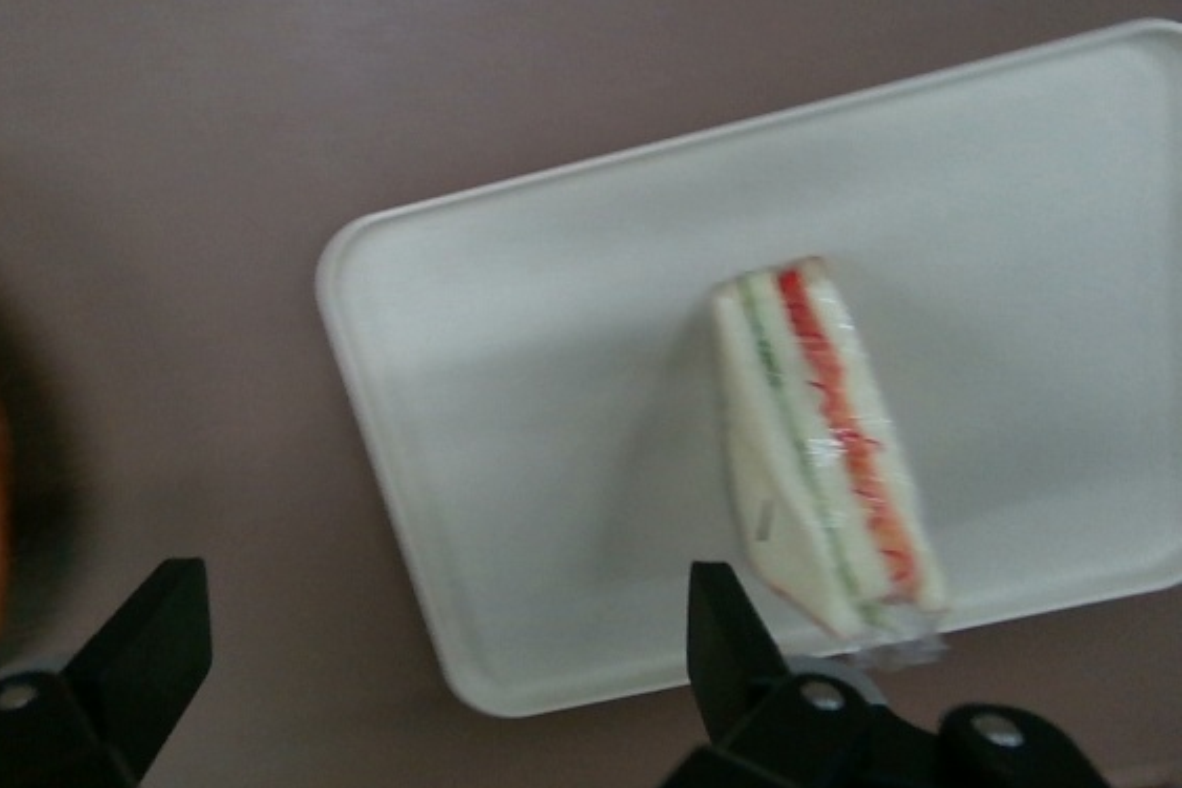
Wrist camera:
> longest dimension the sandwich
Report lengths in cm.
15.1
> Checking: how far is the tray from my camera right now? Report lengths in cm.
37.4
